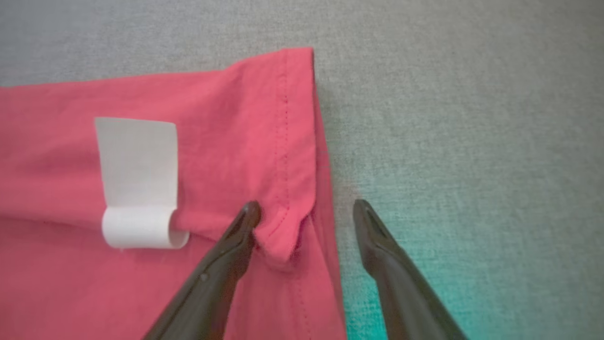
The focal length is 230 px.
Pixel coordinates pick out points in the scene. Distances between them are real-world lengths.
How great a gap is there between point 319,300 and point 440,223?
2.37 inches

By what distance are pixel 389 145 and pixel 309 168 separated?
42 mm

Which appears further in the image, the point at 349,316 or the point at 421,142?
the point at 421,142

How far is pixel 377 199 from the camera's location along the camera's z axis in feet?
0.335

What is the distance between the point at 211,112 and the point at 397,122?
90mm

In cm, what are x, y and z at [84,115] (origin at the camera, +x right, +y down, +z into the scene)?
(-11.0, -3.7, 11.3)

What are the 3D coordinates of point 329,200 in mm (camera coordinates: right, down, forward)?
(12, 5, 101)

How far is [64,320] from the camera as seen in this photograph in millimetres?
91

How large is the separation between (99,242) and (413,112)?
162mm

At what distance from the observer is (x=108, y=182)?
0.287 ft

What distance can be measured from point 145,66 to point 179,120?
0.060m

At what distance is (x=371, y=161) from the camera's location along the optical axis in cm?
10.8

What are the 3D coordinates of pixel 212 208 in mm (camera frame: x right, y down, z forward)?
(-39, 9, 101)

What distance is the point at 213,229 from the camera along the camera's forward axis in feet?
0.323

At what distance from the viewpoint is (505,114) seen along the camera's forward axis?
0.382 ft

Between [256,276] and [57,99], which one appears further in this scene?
[57,99]

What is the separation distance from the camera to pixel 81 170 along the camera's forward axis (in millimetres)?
106

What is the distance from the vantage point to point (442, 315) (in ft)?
0.184

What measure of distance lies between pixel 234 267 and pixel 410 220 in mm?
73

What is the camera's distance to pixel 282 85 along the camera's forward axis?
109mm

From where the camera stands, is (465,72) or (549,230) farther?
(465,72)
